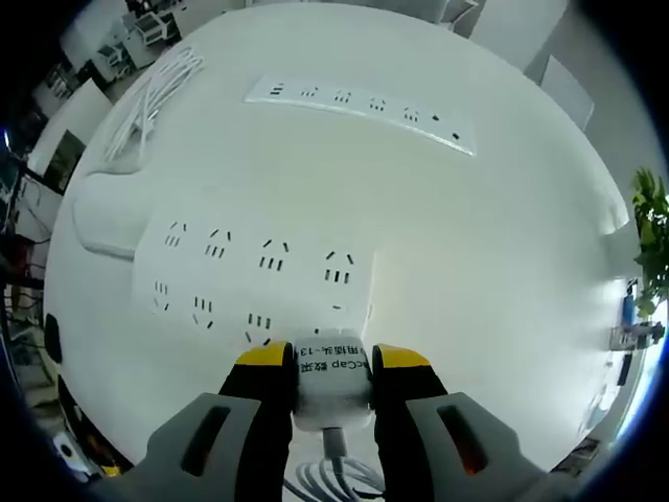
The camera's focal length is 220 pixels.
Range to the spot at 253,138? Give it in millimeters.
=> Looks like 246 millimeters.
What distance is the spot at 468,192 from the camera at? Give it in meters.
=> That's 0.251 meters.
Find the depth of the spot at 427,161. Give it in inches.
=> That's 10.1 inches.
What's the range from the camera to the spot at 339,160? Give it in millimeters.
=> Maybe 243 millimeters.
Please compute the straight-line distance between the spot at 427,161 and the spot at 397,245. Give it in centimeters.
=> approx 12.7 centimeters
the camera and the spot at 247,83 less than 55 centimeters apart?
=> yes
